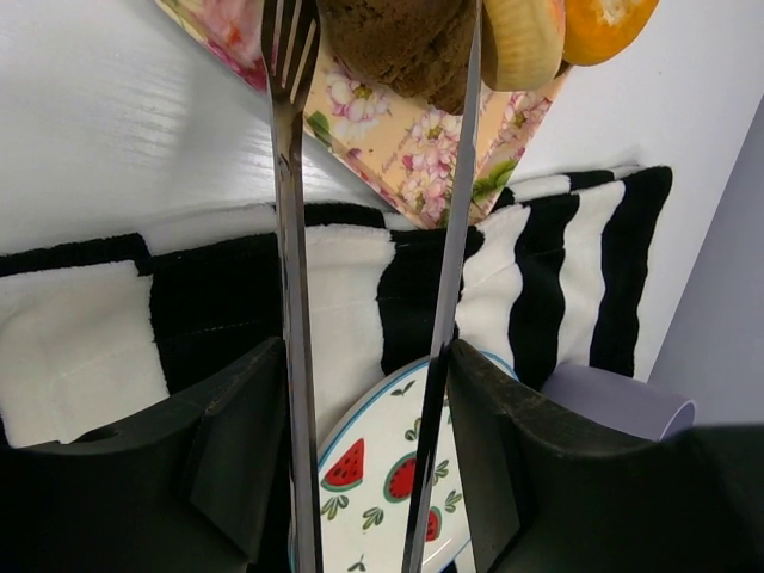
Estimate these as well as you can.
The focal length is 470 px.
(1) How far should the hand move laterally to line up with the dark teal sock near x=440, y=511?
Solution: I can't spot any dark teal sock.
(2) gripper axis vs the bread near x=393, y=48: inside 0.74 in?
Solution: No
